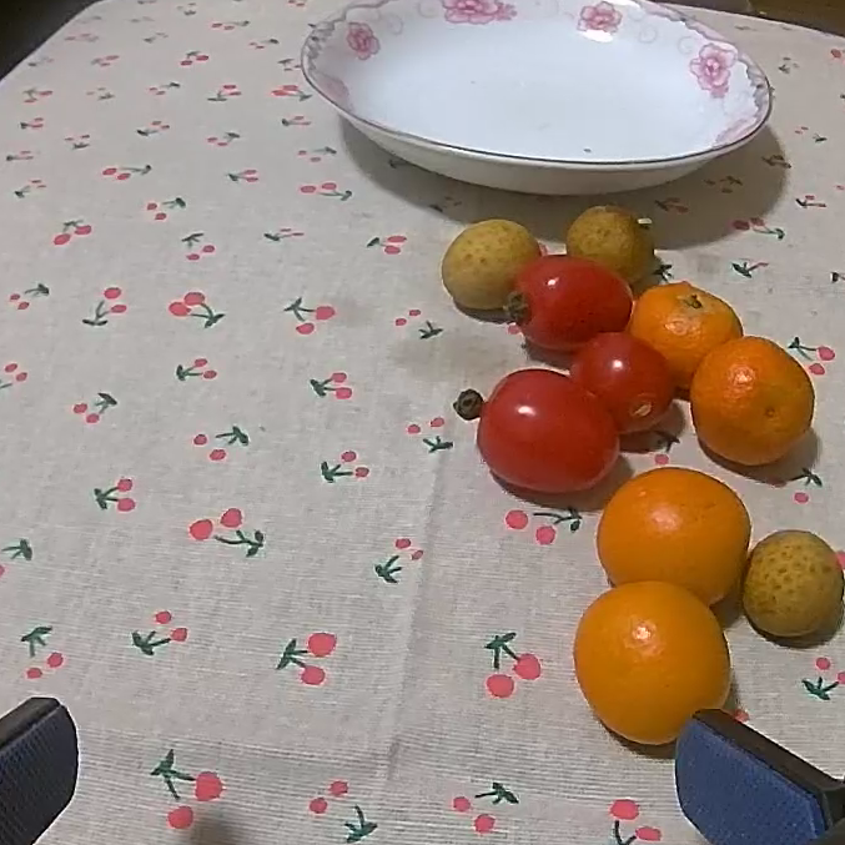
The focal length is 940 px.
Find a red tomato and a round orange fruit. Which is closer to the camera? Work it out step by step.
Red tomato: at (569, 300), depth ≈ 25.7 cm
Round orange fruit: at (652, 660), depth ≈ 18.1 cm
Comparison: 18.1 < 25.7
Answer: round orange fruit
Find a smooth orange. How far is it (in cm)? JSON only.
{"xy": [749, 390], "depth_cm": 22.7}
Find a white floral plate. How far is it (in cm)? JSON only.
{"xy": [542, 85], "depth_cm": 37.2}
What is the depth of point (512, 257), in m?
0.268
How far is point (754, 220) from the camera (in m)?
0.319
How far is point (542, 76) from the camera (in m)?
0.377
